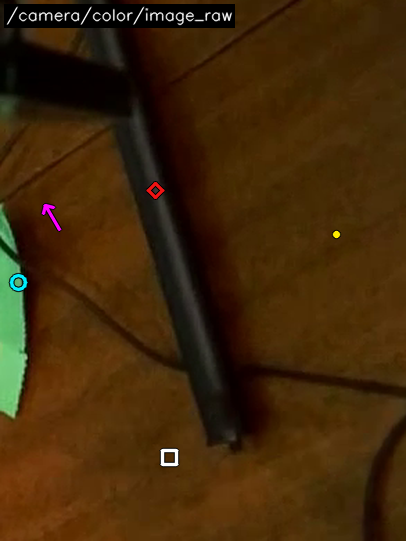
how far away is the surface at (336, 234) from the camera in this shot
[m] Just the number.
0.373
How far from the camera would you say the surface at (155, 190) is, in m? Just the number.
0.382
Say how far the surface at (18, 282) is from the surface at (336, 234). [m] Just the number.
0.136
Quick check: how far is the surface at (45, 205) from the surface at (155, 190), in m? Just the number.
0.064
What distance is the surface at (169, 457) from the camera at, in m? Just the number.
0.396
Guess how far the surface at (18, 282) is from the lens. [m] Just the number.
0.423
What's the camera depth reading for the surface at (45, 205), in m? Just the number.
0.424
